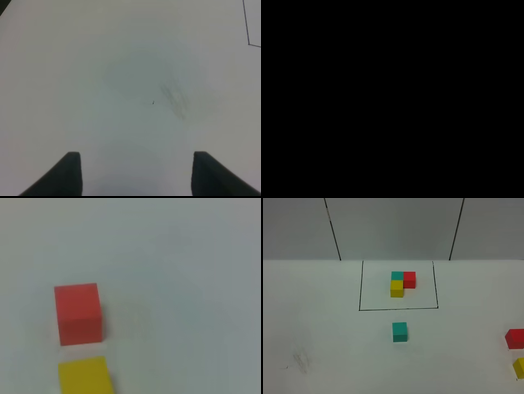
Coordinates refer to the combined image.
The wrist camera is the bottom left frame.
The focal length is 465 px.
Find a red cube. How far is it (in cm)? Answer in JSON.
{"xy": [80, 313], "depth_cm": 41.6}
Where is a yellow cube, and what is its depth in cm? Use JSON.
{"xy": [86, 391], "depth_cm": 36.9}
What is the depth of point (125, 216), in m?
0.573
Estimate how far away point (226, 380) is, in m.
0.430
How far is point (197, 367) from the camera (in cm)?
43.8
